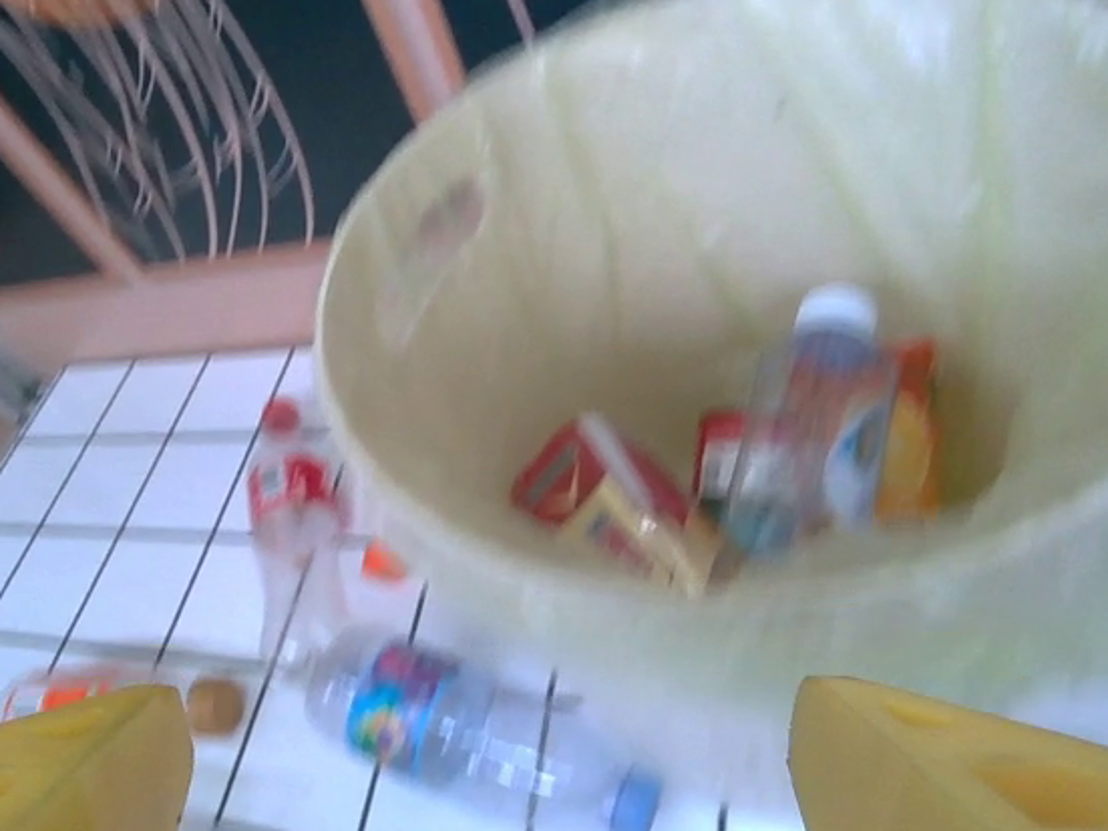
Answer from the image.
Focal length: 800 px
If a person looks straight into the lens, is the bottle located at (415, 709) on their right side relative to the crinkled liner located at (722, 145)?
yes
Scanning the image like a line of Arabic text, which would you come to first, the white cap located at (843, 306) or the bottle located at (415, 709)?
the white cap
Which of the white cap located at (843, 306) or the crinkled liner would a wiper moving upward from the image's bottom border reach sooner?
the white cap
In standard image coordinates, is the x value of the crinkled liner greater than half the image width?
yes
